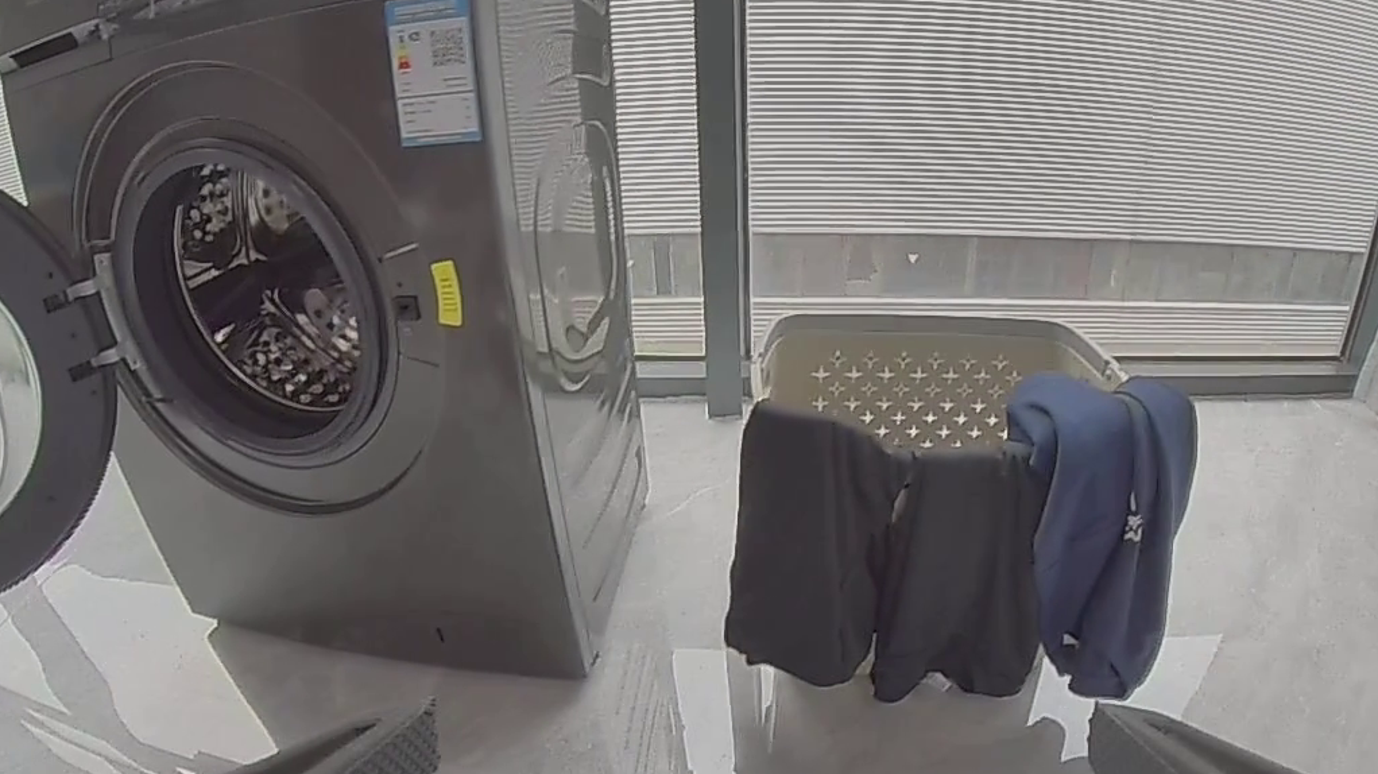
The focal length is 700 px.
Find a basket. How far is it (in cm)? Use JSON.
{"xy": [909, 378], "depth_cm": 85.0}
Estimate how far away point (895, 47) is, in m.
1.17
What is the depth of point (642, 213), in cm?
128.8
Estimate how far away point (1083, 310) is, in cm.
136.7
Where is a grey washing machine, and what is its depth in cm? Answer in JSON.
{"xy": [306, 104], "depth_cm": 47.9}
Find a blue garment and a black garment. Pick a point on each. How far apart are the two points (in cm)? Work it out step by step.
Blue garment: pixel (1115, 457), depth ≈ 56.4 cm
Black garment: pixel (819, 486), depth ≈ 60.2 cm
Offset in the image plane ≈ 25.8 cm
Depth offset = 60.2 - 56.4 = 3.8 cm
Total distance = √(offset in the image plane² + depth offset²) = √(25.8² + 3.8²) = 26.1 cm
